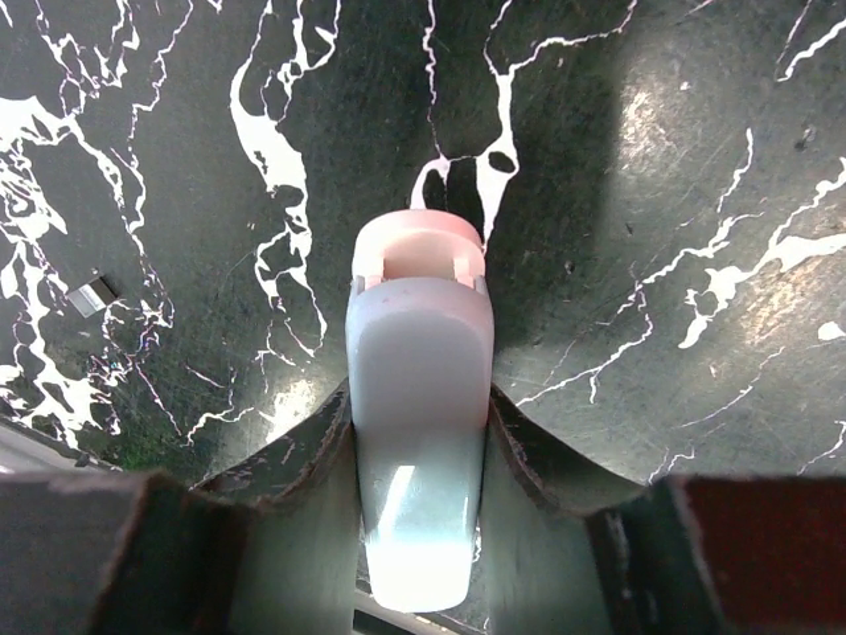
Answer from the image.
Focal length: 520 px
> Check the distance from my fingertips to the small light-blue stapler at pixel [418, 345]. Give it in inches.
approximately 2.1 in
